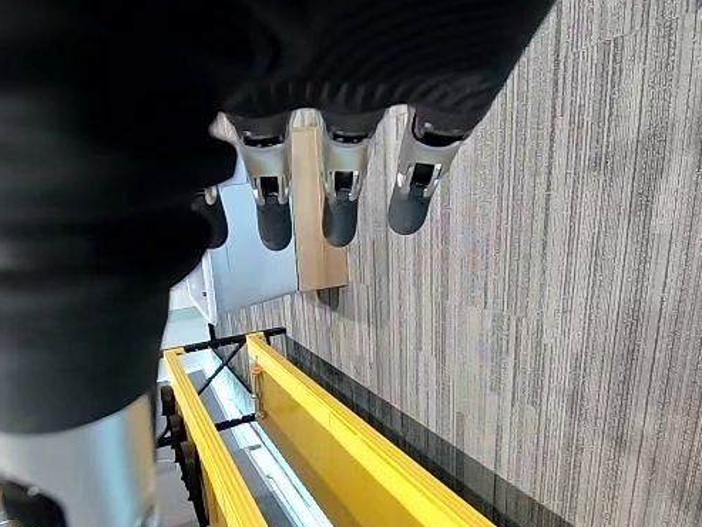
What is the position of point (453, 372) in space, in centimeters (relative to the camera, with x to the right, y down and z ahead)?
(20.3, 21.8, 89.7)

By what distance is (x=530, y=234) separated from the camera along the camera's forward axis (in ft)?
2.36

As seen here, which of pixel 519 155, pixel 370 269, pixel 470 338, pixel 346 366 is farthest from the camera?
pixel 346 366

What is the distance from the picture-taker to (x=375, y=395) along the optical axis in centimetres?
118.4

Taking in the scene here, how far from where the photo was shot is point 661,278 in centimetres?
57.1

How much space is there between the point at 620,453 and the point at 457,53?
72.4 cm

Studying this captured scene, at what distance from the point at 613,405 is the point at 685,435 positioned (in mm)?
88

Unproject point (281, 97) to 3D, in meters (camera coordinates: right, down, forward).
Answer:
(-0.011, -0.025, 0.072)

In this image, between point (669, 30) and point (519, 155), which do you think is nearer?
point (669, 30)

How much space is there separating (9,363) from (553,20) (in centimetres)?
75.2

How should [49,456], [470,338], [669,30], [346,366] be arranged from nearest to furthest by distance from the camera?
[49,456] → [669,30] → [470,338] → [346,366]

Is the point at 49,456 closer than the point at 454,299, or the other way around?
the point at 49,456

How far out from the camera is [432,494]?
0.73 meters

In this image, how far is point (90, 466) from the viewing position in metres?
0.06

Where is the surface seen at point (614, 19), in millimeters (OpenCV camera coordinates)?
(308, -285, 583)

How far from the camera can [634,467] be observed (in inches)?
24.13

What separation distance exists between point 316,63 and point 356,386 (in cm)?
127.0

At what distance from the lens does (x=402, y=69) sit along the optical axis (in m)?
0.07

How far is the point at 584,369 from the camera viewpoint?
665 millimetres

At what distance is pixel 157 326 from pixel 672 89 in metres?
0.64

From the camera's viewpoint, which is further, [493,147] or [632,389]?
[493,147]

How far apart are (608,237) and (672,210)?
0.258 ft

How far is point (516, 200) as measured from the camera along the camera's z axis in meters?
0.74
